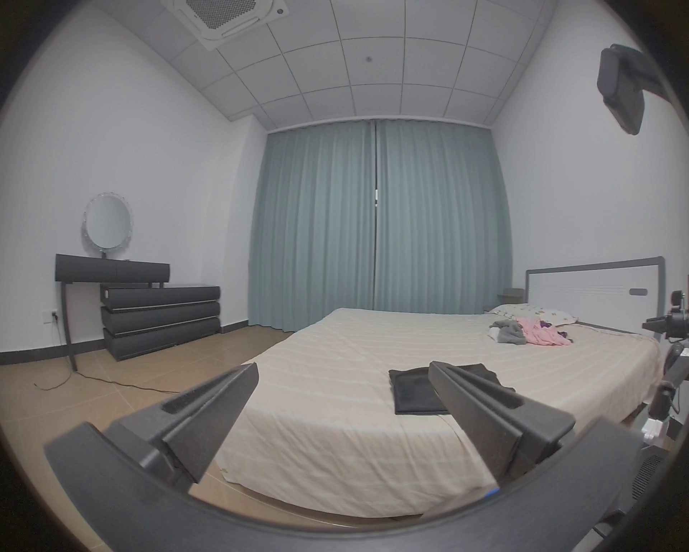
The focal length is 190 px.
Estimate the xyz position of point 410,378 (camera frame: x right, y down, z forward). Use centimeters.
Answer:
(17.4, 26.7, 43.8)

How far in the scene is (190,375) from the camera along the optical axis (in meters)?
0.935

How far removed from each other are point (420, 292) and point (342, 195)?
1430 mm

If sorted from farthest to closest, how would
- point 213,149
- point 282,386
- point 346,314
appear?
point 213,149 → point 346,314 → point 282,386

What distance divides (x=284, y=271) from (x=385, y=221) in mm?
1339

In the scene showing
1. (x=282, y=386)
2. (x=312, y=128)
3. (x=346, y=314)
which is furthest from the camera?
(x=312, y=128)

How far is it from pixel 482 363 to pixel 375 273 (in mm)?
1536

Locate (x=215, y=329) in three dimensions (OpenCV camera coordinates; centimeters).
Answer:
(-142.6, 57.9, 177.5)

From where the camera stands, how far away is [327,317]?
135.4 centimetres

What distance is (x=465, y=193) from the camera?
184.9 cm

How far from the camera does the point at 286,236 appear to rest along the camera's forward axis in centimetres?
224.7

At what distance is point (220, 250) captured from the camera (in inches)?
74.77

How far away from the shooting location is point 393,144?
2020 mm

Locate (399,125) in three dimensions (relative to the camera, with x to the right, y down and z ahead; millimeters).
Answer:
(740, -2014, 2016)

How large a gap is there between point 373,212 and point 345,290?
3.074 ft

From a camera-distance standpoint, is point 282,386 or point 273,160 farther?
point 273,160

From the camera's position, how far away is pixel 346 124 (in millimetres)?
2145

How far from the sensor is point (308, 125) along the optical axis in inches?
87.32

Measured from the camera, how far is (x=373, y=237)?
6.713 feet

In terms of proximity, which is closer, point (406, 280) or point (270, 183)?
point (406, 280)

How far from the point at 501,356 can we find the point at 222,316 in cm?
243.9

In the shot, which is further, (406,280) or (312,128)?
(312,128)

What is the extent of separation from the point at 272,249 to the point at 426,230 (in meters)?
1.856
